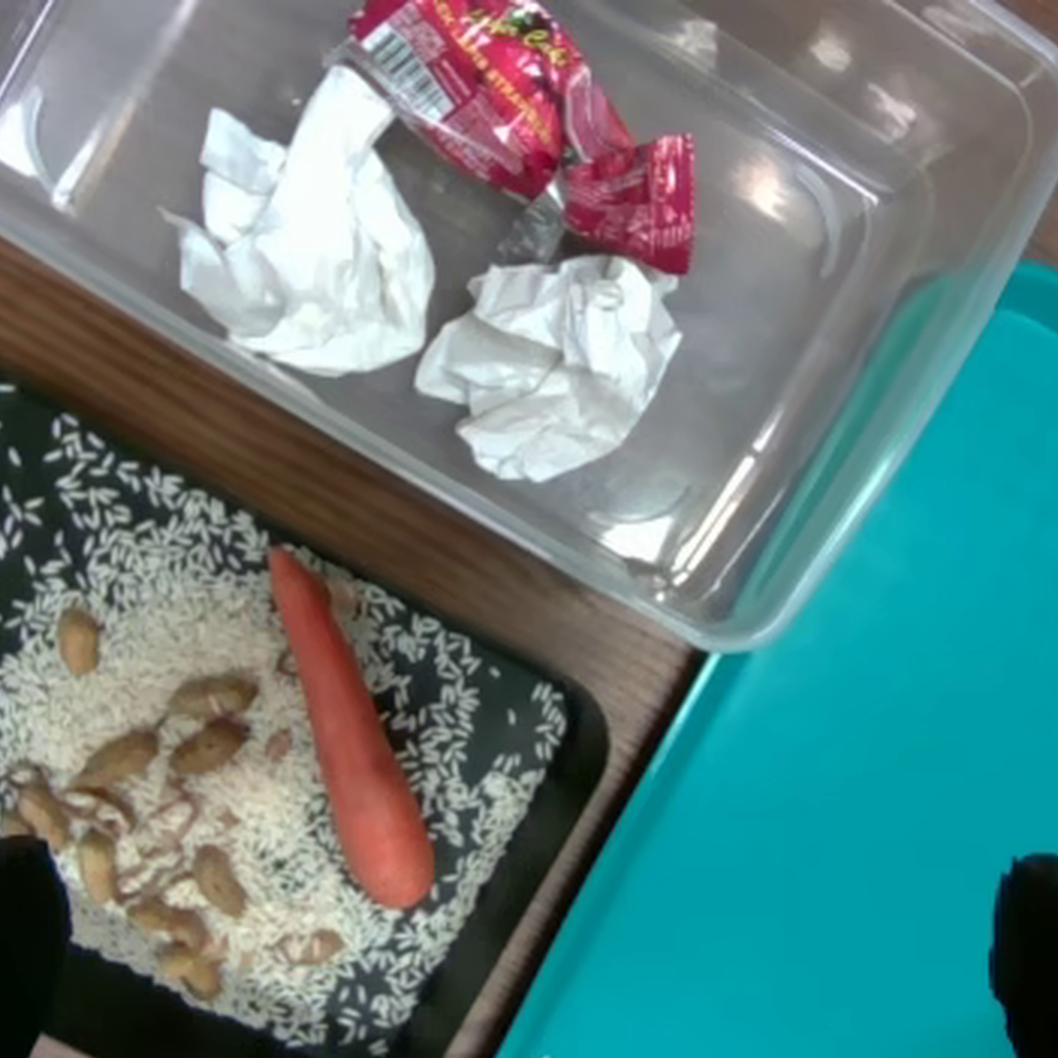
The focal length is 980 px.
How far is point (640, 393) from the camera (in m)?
0.312
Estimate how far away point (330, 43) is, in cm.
34.5
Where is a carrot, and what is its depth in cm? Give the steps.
Position in the image: (381, 818)
Opposite edges: (289, 554), (406, 905)
Size in pixels = √((406 - 289)² + (905 - 554)²) = 370 px
Real size ≈ 12.6 cm
Depth = focal length · real size / size in pixels = 980 · 12.6 / 370 = 33.4 cm
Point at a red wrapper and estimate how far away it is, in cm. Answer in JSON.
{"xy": [474, 61], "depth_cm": 31.7}
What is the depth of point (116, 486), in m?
0.345
